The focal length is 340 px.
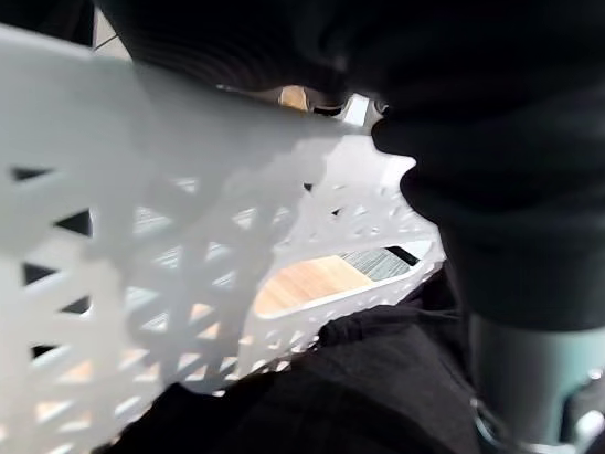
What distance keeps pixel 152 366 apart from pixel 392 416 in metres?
0.09

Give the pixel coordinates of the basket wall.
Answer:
[105,283]

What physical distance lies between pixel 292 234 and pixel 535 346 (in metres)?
0.07

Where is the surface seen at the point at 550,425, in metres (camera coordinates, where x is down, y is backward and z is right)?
(0.042, -0.073, 0.052)

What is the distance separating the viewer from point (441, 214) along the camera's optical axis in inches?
2.57

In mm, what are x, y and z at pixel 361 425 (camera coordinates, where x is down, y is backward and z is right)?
(77, -133, 23)

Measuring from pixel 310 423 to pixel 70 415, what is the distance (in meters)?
0.08

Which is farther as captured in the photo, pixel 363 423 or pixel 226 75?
pixel 363 423

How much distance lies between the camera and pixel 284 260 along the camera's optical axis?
11.7 centimetres

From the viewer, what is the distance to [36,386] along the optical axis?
0.260 ft

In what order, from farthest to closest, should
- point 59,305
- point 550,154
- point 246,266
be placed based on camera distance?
point 246,266 > point 59,305 > point 550,154

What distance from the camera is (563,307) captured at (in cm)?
5.6

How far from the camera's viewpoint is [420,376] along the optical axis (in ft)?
0.49

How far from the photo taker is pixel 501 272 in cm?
6.0

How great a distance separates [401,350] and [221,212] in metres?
0.12

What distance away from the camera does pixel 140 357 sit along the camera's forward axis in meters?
0.10

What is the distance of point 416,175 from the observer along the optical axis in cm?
6.8
